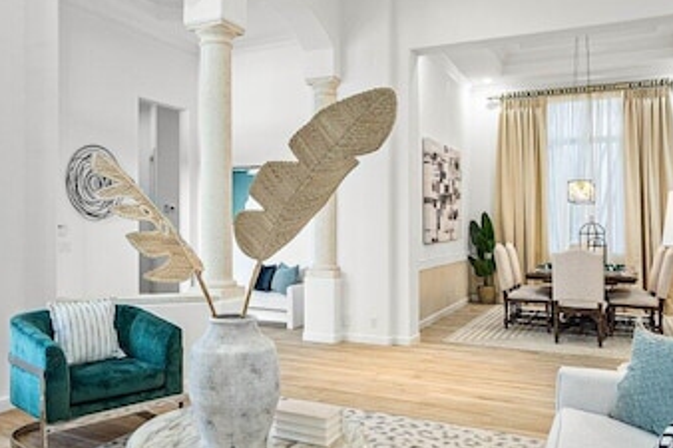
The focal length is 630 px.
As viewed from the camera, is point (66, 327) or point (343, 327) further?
point (343, 327)

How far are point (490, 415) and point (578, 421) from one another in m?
1.63

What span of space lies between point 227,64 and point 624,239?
6.64 meters

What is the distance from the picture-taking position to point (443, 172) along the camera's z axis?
326 inches

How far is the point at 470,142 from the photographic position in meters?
10.00

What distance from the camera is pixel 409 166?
6257 mm

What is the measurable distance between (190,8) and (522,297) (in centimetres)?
465

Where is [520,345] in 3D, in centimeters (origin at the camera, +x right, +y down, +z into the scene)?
(178, 119, 638)

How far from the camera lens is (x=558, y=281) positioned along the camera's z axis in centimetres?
649

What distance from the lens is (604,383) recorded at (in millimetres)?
2728

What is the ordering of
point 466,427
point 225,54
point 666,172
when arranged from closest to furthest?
point 466,427, point 225,54, point 666,172

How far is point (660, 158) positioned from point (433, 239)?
134 inches

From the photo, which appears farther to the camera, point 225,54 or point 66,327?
point 225,54

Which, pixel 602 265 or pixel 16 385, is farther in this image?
pixel 602 265

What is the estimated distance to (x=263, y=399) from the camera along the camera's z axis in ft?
6.54

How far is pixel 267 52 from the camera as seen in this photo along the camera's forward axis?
7985mm

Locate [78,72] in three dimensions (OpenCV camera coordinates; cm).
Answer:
(-258, -151, 608)

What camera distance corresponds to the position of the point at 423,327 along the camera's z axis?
7.28 m

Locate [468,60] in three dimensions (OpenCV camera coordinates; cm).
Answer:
(173, -217, 858)

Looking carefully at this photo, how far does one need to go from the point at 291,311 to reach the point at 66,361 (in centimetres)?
418

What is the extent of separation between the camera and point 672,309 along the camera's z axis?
8373 mm

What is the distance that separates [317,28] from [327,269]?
2338 millimetres

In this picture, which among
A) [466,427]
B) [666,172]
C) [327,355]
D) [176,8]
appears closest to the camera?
[466,427]
